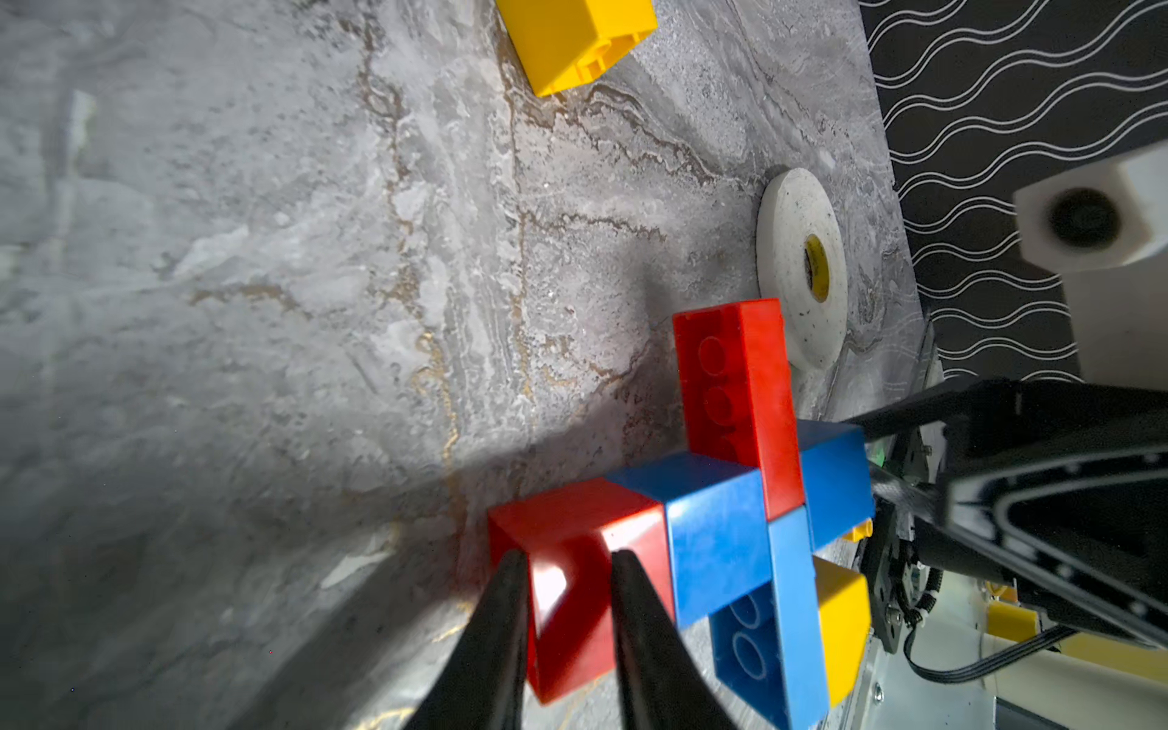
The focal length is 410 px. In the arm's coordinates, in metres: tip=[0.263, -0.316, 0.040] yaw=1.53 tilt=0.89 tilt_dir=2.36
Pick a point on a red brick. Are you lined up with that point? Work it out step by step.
Red brick: pixel (575, 632)
Spot straight below the gripper: (575, 576)
Offset right in the picture ≈ -0.002 m
Offset up in the picture ≈ -0.010 m
Picture right, in the arm's axes = (cos(yaw), sin(yaw)) = (cos(1.53), sin(1.53)) = (0.041, 0.999)
Picture up, in the arm's axes = (-sin(yaw), cos(yaw)) = (-0.999, 0.041)
Move = offset right * picture right + offset up * picture up = -0.002 * (0.041, 0.999) + (-0.010) * (-0.999, 0.041) = (0.010, -0.002) m
New position = tip + move = (0.263, -0.316) + (0.010, -0.002) = (0.273, -0.318) m
Distance to move = sqrt(0.010^2 + (-0.002)^2) = 0.010 m
Lined up (within 0.02 m)? 0.010 < 0.02, so yes
